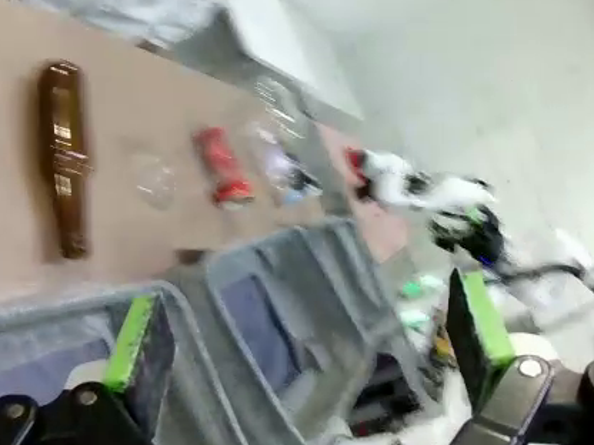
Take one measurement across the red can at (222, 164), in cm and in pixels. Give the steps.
Actual size ≈ 12.1 cm
Edges: (209, 127), (237, 204)
Size in the image = √((237 − 209)² + (204 − 127)²) = 82 px
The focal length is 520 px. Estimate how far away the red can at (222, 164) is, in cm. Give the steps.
Depth = focal length × actual size / size in the image = 520 × 12.1 / 82 = 76.7 cm
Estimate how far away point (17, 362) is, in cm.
32.6
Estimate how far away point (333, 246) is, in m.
1.048
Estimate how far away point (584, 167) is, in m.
3.063
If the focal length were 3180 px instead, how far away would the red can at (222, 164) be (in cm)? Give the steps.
Depth = focal length × actual size / size in the image = 3180 × 12.1 / 82 = 469.2 cm
